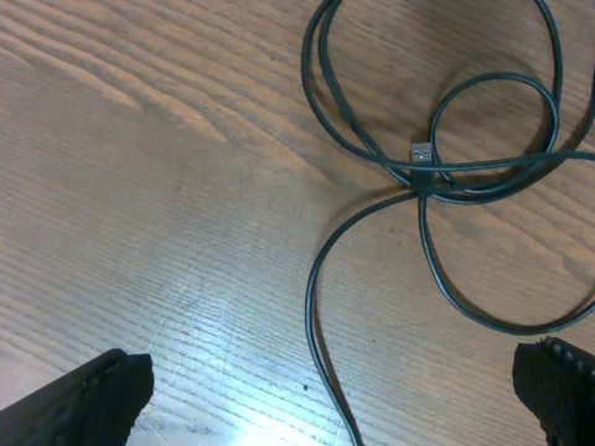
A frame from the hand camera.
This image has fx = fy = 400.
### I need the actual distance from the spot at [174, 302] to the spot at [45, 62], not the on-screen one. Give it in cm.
17.8 centimetres

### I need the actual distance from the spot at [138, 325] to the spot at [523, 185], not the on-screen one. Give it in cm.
27.3 centimetres

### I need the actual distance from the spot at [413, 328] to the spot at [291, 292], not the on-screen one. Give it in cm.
8.5 centimetres

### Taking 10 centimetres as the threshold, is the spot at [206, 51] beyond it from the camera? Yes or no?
Yes

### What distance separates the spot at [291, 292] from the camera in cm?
26.8 centimetres

